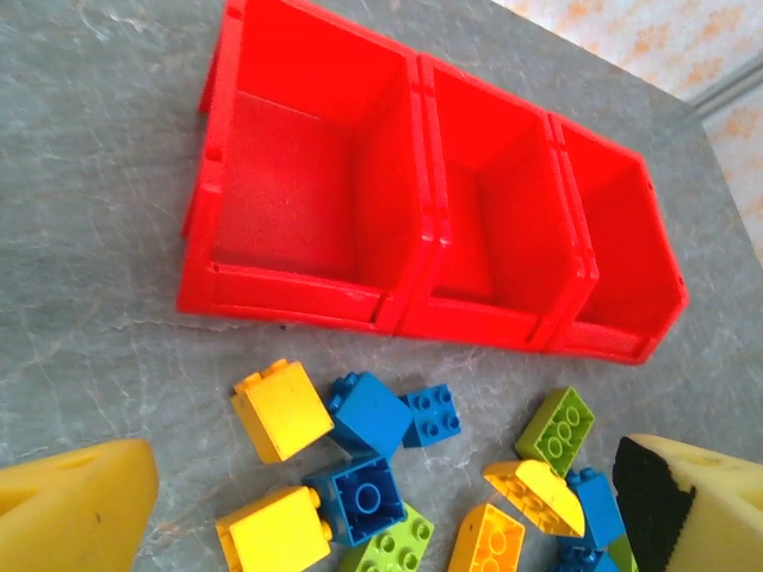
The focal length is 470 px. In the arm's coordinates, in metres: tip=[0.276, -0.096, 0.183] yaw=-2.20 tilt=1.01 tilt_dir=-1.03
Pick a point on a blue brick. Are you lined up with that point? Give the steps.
Blue brick: pixel (372, 422)
Spot straight below the gripper: (203, 488)
Offset right in the picture ≈ 0.076 m
Offset up in the picture ≈ 0.033 m
Picture right, in the arm's axes = (cos(yaw), sin(yaw)) = (cos(-2.20), sin(-2.20)) = (-0.589, -0.808)
Picture up, in the arm's axes = (-sin(yaw), cos(yaw)) = (0.808, -0.589)
Move = offset right · picture right + offset up · picture up = 0.076 · (-0.589, -0.808) + 0.033 · (0.808, -0.589) = (-0.018, -0.081) m
Target = tip + move = (0.276, -0.096) + (-0.018, -0.081) = (0.258, -0.177) m
Distance to move = √((-0.018)² + (-0.081)²) = 0.083 m
Lined up (within 0.02 m)? 0.083 ≥ 0.02, so no
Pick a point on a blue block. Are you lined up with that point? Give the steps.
Blue block: pixel (361, 503)
Spot straight below the gripper: (203, 488)
Offset right in the picture ≈ 0.069 m
Offset up in the picture ≈ -0.007 m
Picture right, in the arm's axes = (cos(yaw), sin(yaw)) = (cos(-2.20), sin(-2.20)) = (-0.589, -0.808)
Picture up, in the arm's axes = (-sin(yaw), cos(yaw)) = (0.808, -0.589)
Move = offset right · picture right + offset up · picture up = 0.069 · (-0.589, -0.808) + (-0.007) · (0.808, -0.589) = (-0.046, -0.052) m
Target = tip + move = (0.276, -0.096) + (-0.046, -0.052) = (0.230, -0.148) m
Distance to move = √((-0.046)² + (-0.052)²) = 0.069 m
Lined up (within 0.02 m)? 0.069 ≥ 0.02, so no
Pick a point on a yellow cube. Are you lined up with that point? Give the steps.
Yellow cube: pixel (279, 408)
Spot straight below the gripper: (203, 488)
Offset right in the picture ≈ 0.024 m
Offset up in the picture ≈ 0.035 m
Picture right, in the arm's axes = (cos(yaw), sin(yaw)) = (cos(-2.20), sin(-2.20)) = (-0.589, -0.808)
Picture up, in the arm's axes = (-sin(yaw), cos(yaw)) = (0.808, -0.589)
Move = offset right · picture right + offset up · picture up = 0.024 · (-0.589, -0.808) + 0.035 · (0.808, -0.589) = (0.014, -0.040) m
Target = tip + move = (0.276, -0.096) + (0.014, -0.040) = (0.290, -0.136) m
Distance to move = √(0.014² + (-0.040)²) = 0.042 m
Lined up (within 0.02 m)? 0.042 ≥ 0.02, so no
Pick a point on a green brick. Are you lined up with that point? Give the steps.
Green brick: pixel (552, 440)
Spot straight below the gripper: (203, 488)
Offset right in the picture ≈ 0.225 m
Offset up in the picture ≈ 0.034 m
Picture right, in the arm's axes = (cos(yaw), sin(yaw)) = (cos(-2.20), sin(-2.20)) = (-0.589, -0.808)
Picture up, in the arm's axes = (-sin(yaw), cos(yaw)) = (0.808, -0.589)
Move = offset right · picture right + offset up · picture up = 0.225 · (-0.589, -0.808) + 0.034 · (0.808, -0.589) = (-0.105, -0.202) m
Target = tip + move = (0.276, -0.096) + (-0.105, -0.202) = (0.171, -0.298) m
Distance to move = √((-0.105)² + (-0.202)²) = 0.228 m
Lined up (within 0.02 m)? 0.228 ≥ 0.02, so no
